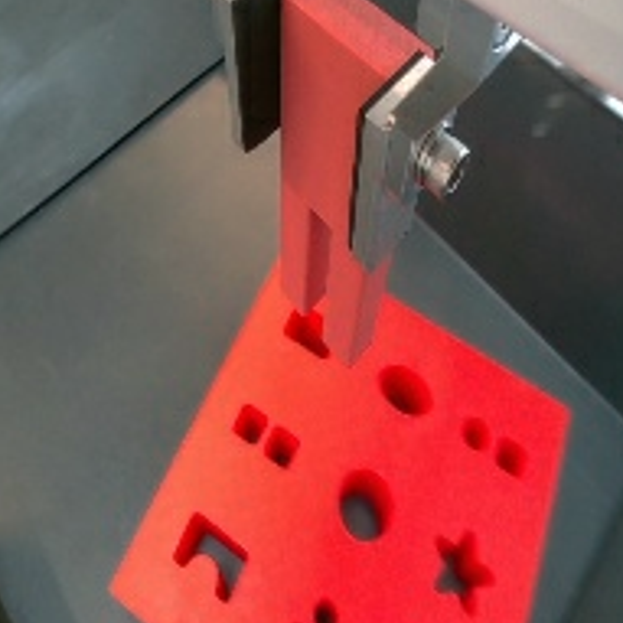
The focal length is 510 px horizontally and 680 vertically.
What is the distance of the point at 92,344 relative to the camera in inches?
16.76

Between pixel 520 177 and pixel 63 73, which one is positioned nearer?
pixel 520 177

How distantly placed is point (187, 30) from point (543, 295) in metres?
0.403

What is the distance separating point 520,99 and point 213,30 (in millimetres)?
329

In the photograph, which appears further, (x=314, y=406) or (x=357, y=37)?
(x=314, y=406)

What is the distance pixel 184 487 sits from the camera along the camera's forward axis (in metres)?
0.338

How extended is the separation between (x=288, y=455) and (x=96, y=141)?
30.6 centimetres

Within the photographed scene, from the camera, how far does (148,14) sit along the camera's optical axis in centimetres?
50.6

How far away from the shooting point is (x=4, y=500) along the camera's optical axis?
1.237 feet

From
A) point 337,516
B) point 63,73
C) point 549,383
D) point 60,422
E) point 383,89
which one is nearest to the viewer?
point 383,89

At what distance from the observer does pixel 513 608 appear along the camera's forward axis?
0.322 meters

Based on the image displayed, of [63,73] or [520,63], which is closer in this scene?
[520,63]

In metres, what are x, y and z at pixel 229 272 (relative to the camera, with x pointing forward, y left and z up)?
(0.457, 0.074, 0.027)

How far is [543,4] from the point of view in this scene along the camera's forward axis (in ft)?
0.217

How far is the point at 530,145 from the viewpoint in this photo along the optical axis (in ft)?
1.289

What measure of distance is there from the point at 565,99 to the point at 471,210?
0.350 feet

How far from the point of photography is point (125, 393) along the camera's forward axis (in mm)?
412

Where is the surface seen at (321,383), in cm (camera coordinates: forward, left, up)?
(36.9, -0.7, -3.8)

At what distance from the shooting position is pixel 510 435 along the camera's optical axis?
0.362 m

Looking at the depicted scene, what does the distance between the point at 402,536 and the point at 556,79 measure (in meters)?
0.262

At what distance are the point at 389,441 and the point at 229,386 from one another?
11.6cm

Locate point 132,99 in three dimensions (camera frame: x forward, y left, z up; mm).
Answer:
(505, 183, 163)

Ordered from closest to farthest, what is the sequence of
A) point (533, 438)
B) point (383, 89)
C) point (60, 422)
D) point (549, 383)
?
point (383, 89) < point (533, 438) < point (60, 422) < point (549, 383)
